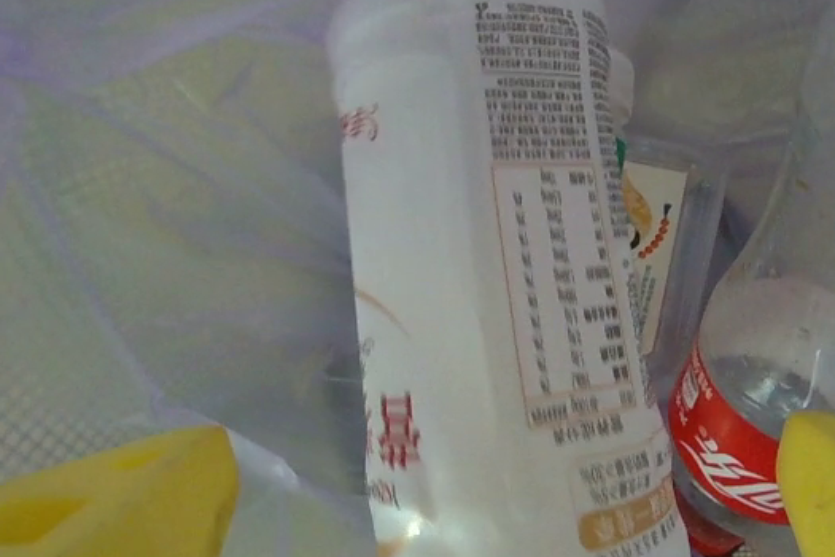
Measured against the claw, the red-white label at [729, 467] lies right.
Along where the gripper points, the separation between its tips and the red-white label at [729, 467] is 6.3 centimeters.
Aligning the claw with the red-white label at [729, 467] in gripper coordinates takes 6.7 centimeters to the right and 7.3 centimeters down.
